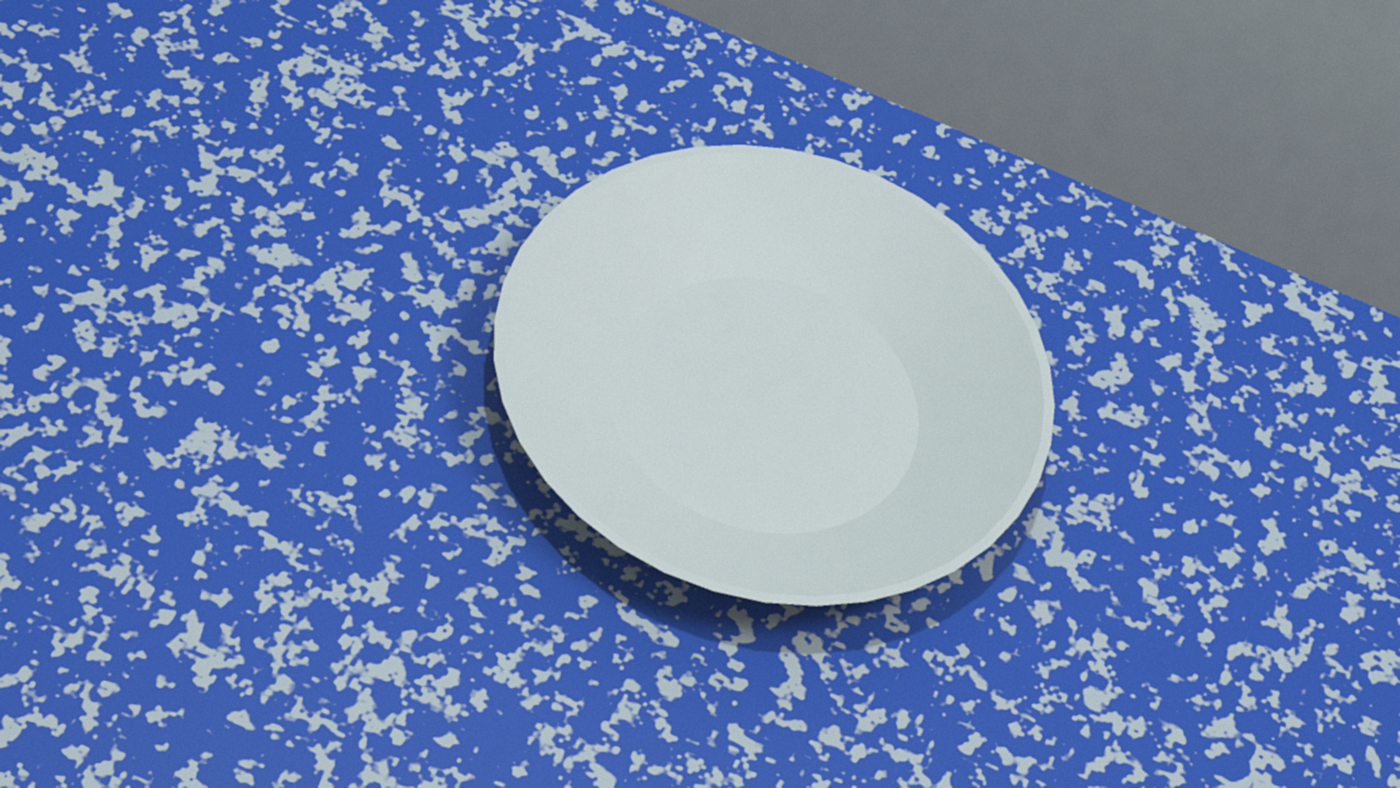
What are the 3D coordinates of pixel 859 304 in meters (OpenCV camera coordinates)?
(0.047, -0.026, 0.936)

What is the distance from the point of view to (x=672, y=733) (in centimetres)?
84.4

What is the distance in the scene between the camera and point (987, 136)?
1186 millimetres

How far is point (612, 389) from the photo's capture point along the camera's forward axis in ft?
2.962

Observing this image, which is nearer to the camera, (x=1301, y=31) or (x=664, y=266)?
(x=664, y=266)

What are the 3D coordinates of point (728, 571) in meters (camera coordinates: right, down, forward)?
(0.008, 0.048, 0.856)

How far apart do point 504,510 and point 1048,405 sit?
0.159 m

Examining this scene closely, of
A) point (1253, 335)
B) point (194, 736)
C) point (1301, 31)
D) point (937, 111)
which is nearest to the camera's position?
point (194, 736)

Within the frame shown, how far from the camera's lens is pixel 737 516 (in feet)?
2.902

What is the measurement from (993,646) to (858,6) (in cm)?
35.6

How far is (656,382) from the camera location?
35.72 inches

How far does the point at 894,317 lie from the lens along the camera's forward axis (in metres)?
0.933

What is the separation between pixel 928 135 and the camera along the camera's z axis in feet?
3.242

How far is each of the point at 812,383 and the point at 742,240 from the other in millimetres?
51

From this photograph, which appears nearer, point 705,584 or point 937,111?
point 705,584

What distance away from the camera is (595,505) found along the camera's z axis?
33.82 inches

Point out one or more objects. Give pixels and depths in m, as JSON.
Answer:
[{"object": "plate", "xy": [773, 375], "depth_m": 0.916}]

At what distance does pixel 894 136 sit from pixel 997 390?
0.111 metres
